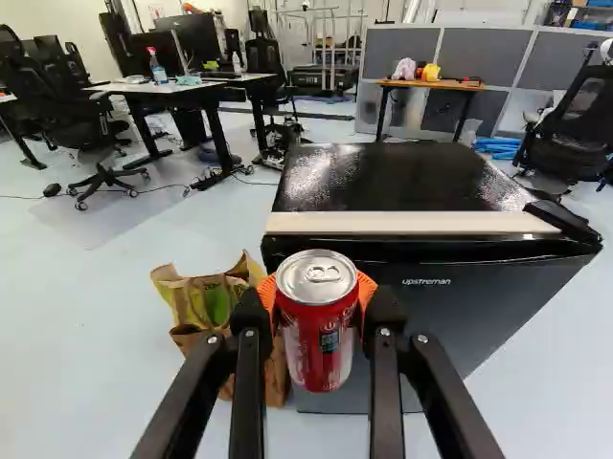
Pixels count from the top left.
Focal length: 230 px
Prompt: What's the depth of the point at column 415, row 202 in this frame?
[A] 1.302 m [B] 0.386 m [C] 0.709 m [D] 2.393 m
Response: [B] 0.386 m

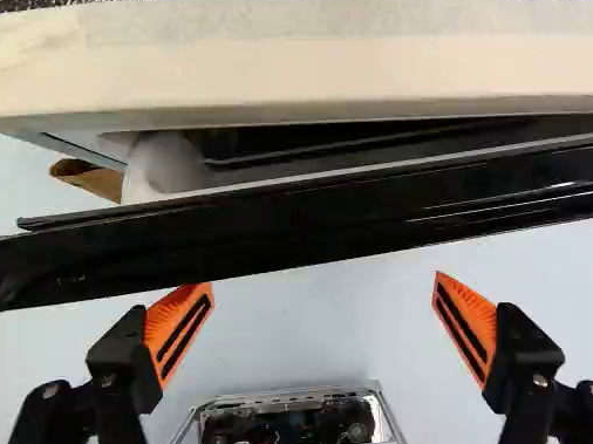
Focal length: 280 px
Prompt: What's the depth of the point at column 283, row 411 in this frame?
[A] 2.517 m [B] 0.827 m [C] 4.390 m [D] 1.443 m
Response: [B] 0.827 m

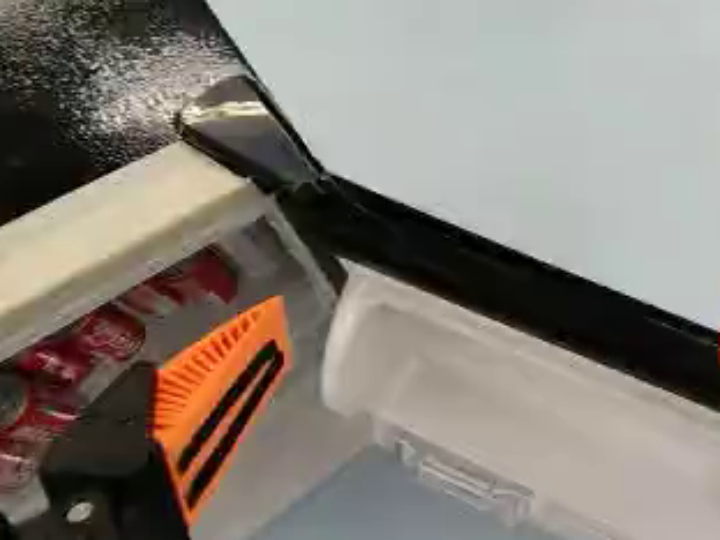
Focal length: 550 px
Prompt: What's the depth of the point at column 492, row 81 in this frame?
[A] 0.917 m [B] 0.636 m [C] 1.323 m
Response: [C] 1.323 m

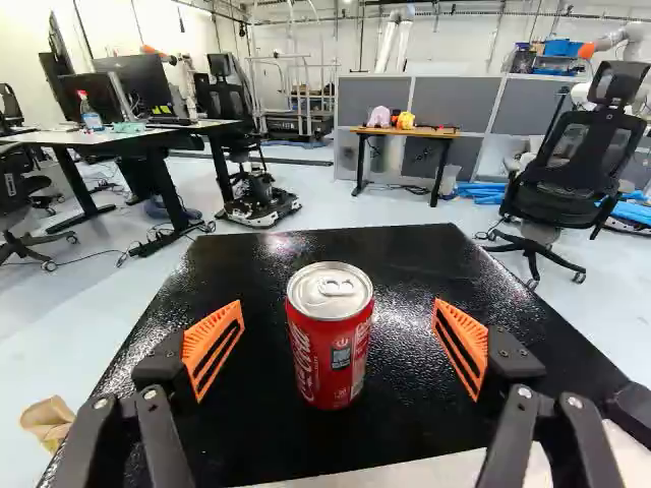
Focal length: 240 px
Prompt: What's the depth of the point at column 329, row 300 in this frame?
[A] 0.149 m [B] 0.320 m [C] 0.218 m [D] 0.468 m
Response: [A] 0.149 m

